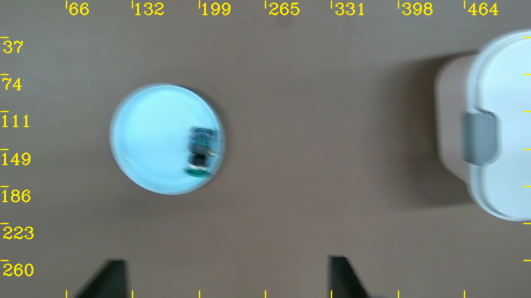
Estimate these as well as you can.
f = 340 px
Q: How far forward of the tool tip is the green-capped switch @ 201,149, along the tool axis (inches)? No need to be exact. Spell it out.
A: Fifteen inches.
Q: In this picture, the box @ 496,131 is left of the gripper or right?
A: Right.
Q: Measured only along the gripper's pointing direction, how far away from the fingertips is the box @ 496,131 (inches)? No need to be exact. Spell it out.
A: Ten inches.
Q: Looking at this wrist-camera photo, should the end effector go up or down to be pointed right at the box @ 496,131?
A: Up.
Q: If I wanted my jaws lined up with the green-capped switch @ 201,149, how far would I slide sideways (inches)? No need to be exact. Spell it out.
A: Three inches to the left.
